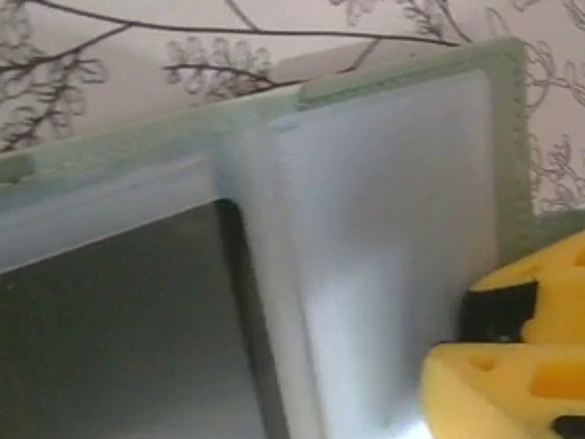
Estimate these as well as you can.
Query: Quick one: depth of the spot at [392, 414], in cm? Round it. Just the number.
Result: 15
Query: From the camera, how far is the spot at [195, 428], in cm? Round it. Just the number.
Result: 12
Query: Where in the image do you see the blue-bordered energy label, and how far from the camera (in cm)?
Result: blue-bordered energy label not found
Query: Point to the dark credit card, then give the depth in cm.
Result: [45, 414], 10 centimetres
